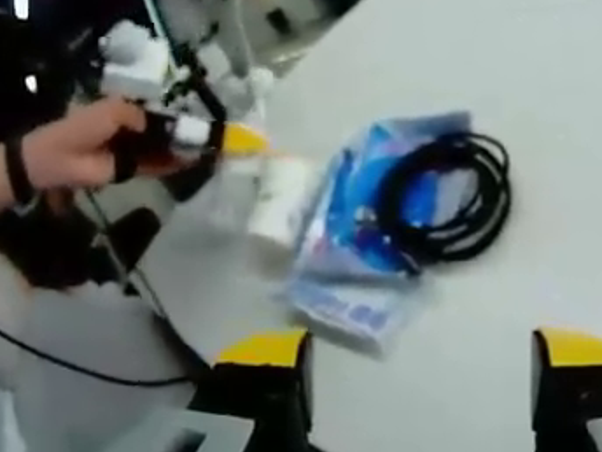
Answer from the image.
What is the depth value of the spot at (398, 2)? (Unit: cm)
Approximately 66.7 centimetres.
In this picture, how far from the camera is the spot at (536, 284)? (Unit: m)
0.193 metres from the camera.
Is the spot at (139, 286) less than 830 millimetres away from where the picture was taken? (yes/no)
Yes
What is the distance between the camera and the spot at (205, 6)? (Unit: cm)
Maybe 425.0 centimetres.
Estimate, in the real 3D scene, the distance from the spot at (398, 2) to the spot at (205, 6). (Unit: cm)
Approximately 456.5 centimetres.
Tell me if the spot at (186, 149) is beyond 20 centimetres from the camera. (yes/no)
Yes
